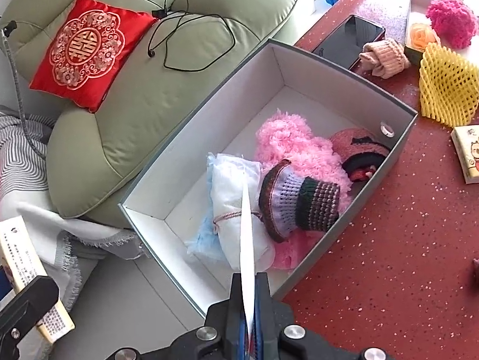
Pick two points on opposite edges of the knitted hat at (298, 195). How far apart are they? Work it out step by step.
Real span ~ 7.3 cm
Endpoints: (259, 206), (338, 186)
Span in the image = sqrt((338 - 259)**2 + (206 - 186)**2) = 81 px
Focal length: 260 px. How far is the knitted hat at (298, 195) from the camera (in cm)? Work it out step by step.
Depth = focal length * real span / span in the image = 260 * 7.3 / 81 = 23.4 cm
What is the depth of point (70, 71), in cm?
66.0
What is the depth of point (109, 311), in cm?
106.7
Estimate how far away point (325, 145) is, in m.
0.265
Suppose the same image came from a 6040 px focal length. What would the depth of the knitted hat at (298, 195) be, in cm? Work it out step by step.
Depth = focal length * real span / span in the image = 6040 * 7.3 / 81 = 544.3 cm
